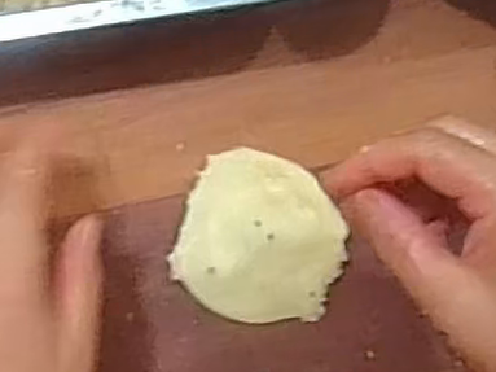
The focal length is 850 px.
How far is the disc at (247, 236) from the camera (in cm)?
41.5
